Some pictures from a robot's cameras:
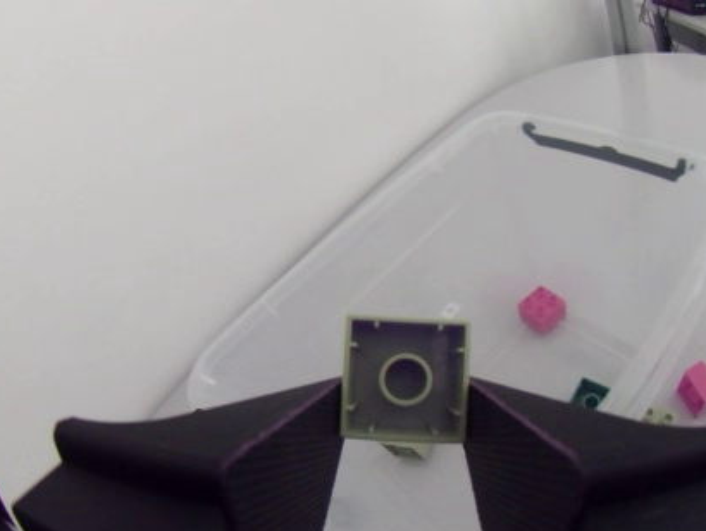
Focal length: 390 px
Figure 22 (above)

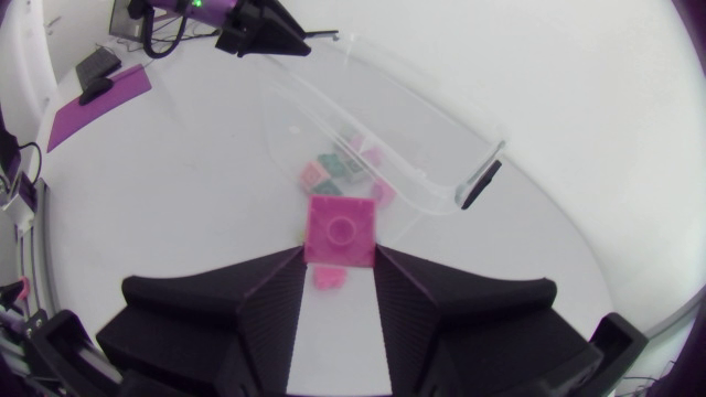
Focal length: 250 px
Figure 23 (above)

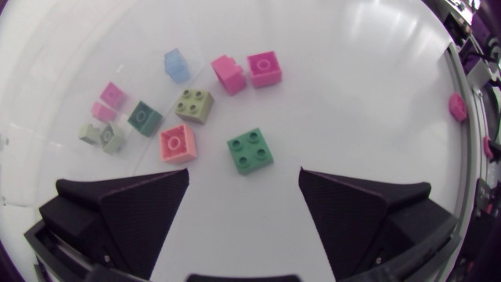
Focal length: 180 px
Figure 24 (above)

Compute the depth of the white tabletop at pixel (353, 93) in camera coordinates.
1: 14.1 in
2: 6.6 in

2: 6.6 in

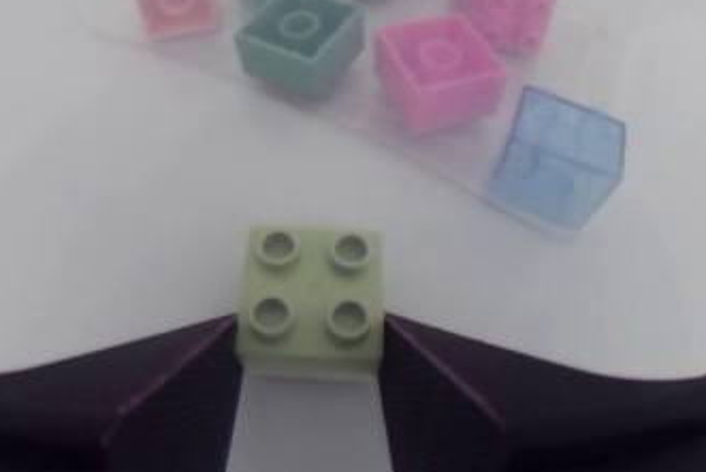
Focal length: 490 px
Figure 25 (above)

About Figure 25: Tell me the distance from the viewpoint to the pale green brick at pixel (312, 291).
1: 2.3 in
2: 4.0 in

2: 4.0 in

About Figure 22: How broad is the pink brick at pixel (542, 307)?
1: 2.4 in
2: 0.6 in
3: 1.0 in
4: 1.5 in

4: 1.5 in

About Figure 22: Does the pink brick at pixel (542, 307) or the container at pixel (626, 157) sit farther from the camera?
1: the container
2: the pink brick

2: the pink brick

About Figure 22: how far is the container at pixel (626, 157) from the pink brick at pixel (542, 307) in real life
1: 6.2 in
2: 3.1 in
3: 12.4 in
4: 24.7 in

1: 6.2 in

